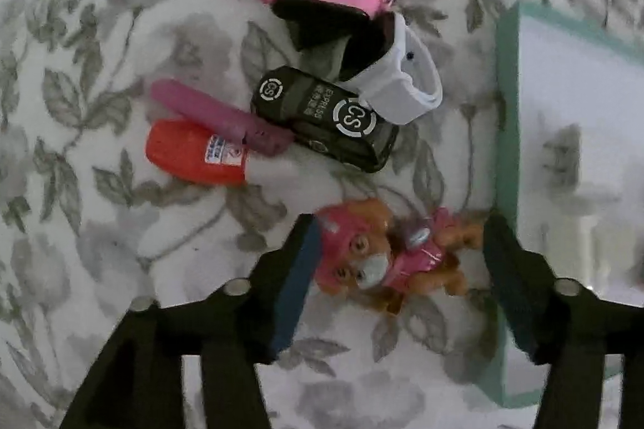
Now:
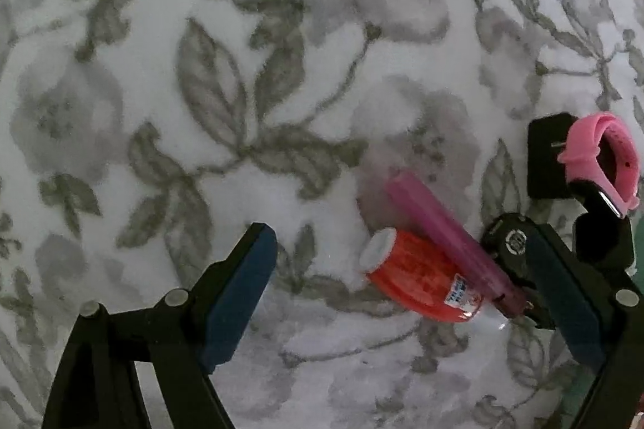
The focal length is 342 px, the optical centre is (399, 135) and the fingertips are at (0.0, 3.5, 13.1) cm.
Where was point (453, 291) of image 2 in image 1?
[210, 149]
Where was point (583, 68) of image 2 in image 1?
out of view
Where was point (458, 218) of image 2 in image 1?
[220, 96]
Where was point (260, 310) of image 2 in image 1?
[112, 226]
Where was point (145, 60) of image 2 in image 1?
[29, 106]
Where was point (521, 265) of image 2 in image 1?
[280, 108]
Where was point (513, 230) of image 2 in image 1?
[266, 80]
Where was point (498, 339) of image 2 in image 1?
[317, 198]
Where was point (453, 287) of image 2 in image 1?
[209, 146]
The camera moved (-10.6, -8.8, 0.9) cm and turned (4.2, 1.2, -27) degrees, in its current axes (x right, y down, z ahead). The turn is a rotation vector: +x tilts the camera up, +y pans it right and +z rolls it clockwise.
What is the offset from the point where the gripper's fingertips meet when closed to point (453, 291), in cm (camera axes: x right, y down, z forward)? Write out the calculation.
Match in image 1: (210, 149)
Lens distortion: too large to triangulate
Depth ≈ 12.8 cm
Right of the camera ≈ 2.2 cm
Down from the camera ≈ 6.4 cm
Offset = (right, down, depth) − fingertips = (2.2, 6.4, 12.8) − (0.0, 3.5, 13.1) = (2.2, 2.9, -0.3) cm
Would closing now pinch that exact spot? no
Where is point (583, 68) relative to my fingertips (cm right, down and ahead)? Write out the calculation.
Match in image 1: out of view, so can't triangulate
Depth ≈ 20.8 cm
Right of the camera ≈ 12.7 cm
Down from the camera ≈ -4.6 cm
Offset = (right, down, depth) − fingertips = (12.7, -4.6, 20.8) − (0.0, 3.5, 13.1) = (12.7, -8.1, 7.7) cm
Would closing now pinch that exact spot? no
